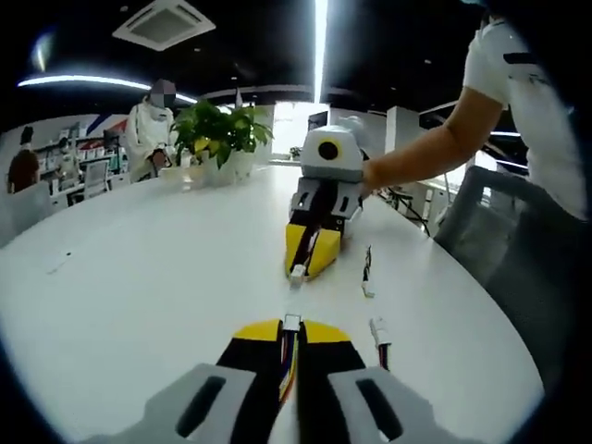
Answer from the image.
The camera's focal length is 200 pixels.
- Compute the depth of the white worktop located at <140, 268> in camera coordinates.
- Roughly 0.162 m
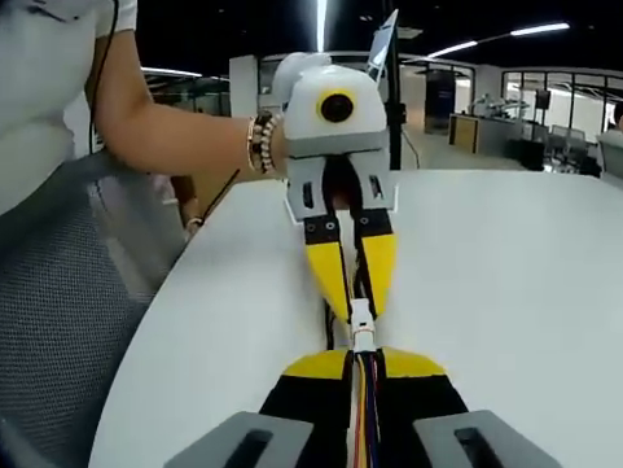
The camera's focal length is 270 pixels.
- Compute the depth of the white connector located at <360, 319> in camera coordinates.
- Roughly 0.140 m
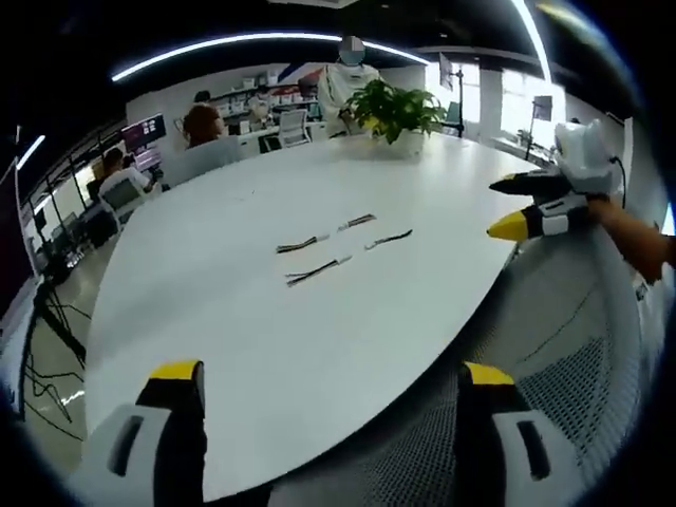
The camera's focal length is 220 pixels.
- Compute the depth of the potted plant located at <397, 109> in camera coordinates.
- Roughly 0.635 m
